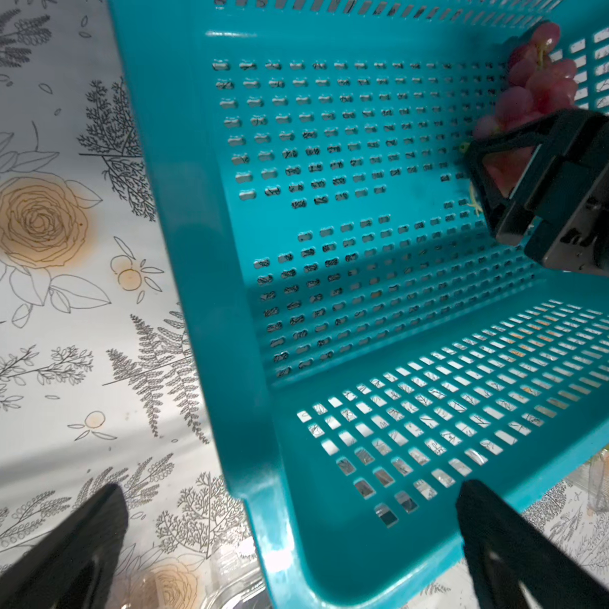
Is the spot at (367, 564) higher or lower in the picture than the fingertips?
lower
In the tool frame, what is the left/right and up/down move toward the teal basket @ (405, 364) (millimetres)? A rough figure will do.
76mm right; 44mm down
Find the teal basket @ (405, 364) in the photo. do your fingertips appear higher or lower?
lower
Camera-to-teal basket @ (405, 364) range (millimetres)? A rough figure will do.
218mm
